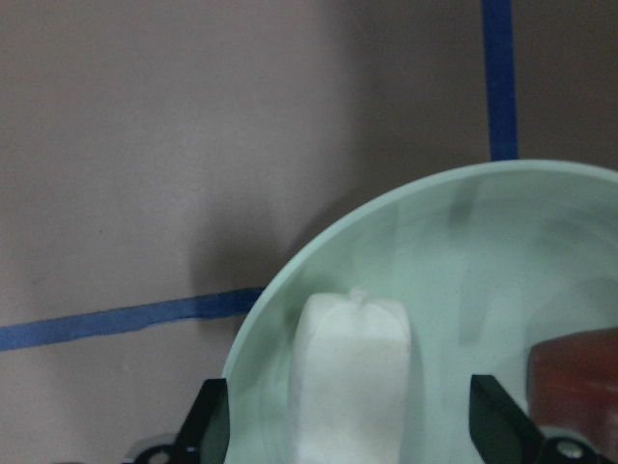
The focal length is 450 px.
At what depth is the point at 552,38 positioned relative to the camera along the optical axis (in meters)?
0.153

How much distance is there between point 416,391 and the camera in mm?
180

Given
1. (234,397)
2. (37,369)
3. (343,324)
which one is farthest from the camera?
(37,369)

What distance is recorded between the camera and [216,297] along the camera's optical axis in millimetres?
173

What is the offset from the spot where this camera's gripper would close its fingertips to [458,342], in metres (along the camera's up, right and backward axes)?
(0.015, 0.045, -0.015)

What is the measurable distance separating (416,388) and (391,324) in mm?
58

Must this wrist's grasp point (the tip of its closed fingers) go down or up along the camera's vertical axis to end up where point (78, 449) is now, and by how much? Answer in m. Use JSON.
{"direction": "down", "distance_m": 0.034}

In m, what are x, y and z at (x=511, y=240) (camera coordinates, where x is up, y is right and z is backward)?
(-0.002, 0.073, -0.163)

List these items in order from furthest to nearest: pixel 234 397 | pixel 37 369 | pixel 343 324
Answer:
1. pixel 37 369
2. pixel 234 397
3. pixel 343 324

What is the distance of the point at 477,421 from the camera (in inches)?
5.61

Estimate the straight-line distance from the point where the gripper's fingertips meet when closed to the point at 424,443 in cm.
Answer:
5.2

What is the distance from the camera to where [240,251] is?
0.168m

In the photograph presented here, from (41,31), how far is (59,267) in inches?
3.25

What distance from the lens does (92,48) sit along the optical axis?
150 millimetres

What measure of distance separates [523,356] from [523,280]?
0.105 feet

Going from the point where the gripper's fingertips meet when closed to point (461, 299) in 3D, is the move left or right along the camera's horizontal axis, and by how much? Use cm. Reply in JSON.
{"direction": "right", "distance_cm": 4.4}

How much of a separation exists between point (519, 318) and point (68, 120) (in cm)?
18.1

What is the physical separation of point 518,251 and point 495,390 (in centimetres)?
5.4

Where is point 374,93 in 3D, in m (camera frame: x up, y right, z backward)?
(0.049, 0.022, -0.156)

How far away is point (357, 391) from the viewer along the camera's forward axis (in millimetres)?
135

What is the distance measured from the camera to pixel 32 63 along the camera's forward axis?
151mm

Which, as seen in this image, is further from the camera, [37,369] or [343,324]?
[37,369]

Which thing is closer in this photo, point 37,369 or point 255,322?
point 255,322

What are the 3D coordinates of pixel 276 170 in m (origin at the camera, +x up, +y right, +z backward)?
(0.023, -0.013, -0.161)

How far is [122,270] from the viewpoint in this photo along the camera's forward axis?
169mm

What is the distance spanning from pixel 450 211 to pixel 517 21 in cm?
6.8
